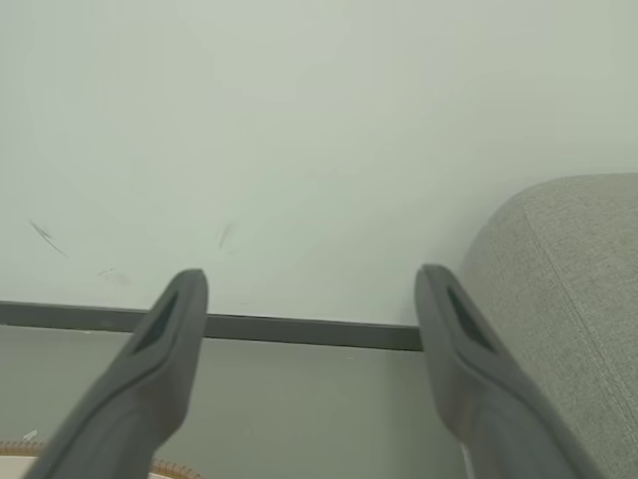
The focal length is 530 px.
<question>Which is farther out, pixel (57, 106) or pixel (582, 266)?</question>
<answer>pixel (57, 106)</answer>
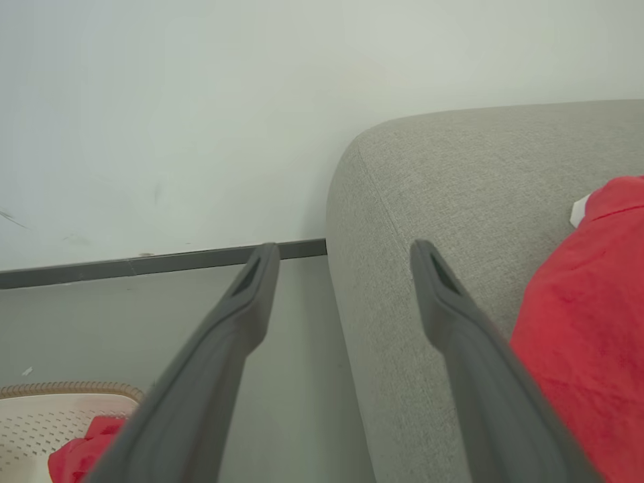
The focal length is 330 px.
<question>Which is farther out, pixel (356, 323) or pixel (376, 342)?</question>
<answer>pixel (356, 323)</answer>
